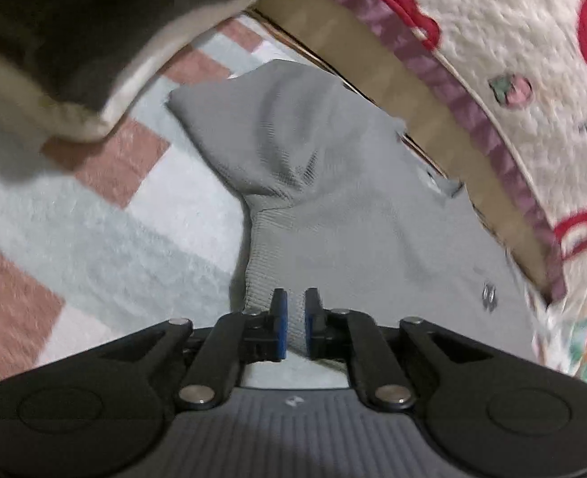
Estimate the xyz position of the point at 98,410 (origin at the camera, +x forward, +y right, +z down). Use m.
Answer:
(0.051, -0.038, 0.034)

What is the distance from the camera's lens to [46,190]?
16.3 cm

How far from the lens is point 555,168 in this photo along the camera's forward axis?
48.4 centimetres

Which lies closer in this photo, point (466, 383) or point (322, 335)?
point (466, 383)

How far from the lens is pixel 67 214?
16.9 cm

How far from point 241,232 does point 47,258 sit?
140 millimetres

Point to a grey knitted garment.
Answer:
(333, 193)

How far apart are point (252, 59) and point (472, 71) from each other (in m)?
0.328

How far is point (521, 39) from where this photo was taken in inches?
13.60

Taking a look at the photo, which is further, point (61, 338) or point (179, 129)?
point (179, 129)

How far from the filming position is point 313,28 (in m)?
0.427

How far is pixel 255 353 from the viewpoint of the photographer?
9.9cm

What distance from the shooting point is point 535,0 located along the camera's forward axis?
293 millimetres

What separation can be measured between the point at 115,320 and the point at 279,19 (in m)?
0.461

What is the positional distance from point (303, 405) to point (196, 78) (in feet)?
1.031

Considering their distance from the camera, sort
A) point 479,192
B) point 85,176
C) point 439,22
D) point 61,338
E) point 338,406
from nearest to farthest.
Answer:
1. point 338,406
2. point 61,338
3. point 85,176
4. point 439,22
5. point 479,192

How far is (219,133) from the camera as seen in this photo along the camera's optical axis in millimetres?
264

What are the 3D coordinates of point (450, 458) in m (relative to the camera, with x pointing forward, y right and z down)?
(0.043, 0.026, 0.037)

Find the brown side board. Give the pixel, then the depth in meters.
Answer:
[414, 90], 0.467 meters
